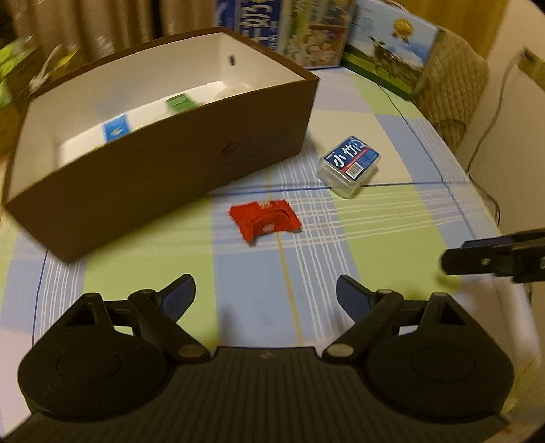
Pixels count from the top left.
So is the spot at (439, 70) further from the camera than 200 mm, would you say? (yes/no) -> yes
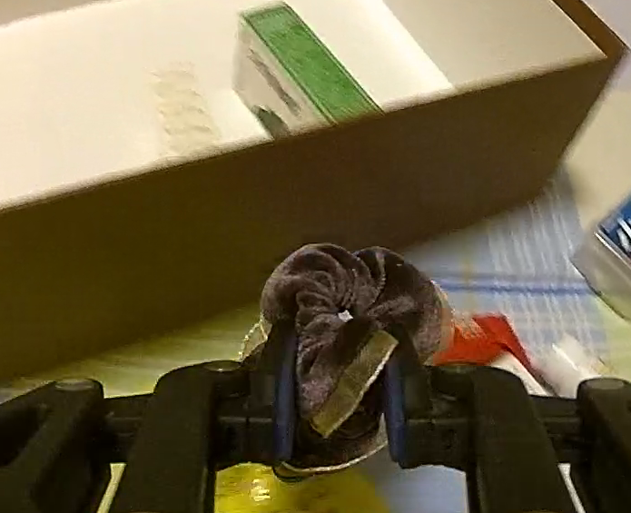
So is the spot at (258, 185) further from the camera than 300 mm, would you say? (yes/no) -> no
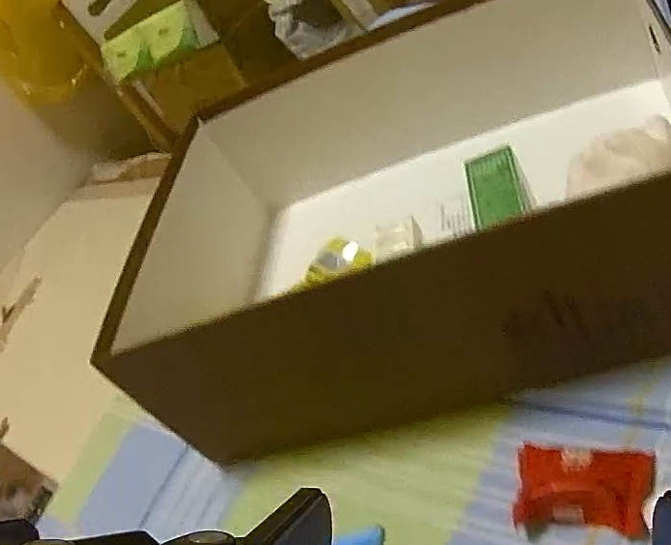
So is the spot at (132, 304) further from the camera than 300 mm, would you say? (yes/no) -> yes
